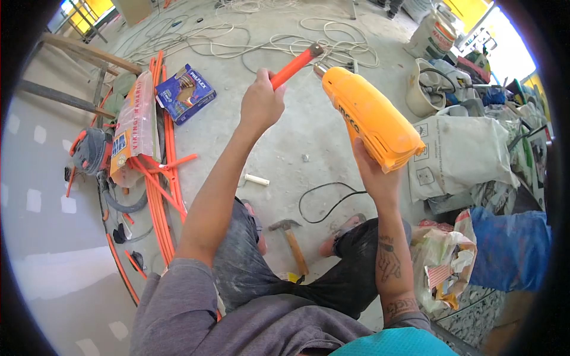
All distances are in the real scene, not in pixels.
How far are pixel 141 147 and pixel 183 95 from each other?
1.306 feet

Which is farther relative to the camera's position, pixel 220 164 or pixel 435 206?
pixel 435 206

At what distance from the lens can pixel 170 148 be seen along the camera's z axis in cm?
80.3

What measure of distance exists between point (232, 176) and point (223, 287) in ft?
0.912

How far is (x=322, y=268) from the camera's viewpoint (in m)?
0.754

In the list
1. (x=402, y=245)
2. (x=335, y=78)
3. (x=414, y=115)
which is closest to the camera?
(x=335, y=78)

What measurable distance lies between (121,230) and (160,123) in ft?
2.147

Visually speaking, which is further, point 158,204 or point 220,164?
point 158,204

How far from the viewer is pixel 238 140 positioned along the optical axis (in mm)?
295

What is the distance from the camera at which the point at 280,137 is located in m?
0.834

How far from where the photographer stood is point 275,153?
2.688 ft

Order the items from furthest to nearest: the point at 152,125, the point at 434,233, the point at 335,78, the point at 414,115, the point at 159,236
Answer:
1. the point at 414,115
2. the point at 159,236
3. the point at 152,125
4. the point at 434,233
5. the point at 335,78

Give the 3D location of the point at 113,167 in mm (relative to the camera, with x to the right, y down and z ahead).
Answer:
(-715, -71, 547)

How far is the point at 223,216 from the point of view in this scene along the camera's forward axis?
0.312 metres

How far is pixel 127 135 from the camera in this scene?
1.811 feet

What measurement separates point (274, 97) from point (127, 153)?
0.649 m

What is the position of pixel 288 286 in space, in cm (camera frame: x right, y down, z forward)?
(2.4, 27.5, 43.8)

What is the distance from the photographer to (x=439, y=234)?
0.353 metres

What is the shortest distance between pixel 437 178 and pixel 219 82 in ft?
3.956

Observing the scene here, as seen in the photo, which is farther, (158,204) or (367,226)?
(158,204)

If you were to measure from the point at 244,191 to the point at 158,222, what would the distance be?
449mm

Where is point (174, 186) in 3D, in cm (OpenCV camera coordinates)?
(-49.0, 1.2, 75.9)

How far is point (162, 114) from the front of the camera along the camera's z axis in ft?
2.707
